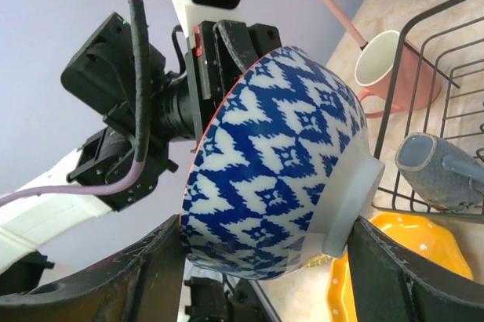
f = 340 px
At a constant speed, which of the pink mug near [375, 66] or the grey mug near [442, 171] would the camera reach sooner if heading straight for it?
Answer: the grey mug
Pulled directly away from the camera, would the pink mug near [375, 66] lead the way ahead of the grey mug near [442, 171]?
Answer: yes
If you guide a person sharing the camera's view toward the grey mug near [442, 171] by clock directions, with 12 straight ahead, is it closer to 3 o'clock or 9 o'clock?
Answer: 3 o'clock
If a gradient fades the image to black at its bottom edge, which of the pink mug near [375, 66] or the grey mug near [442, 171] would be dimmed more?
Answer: the grey mug
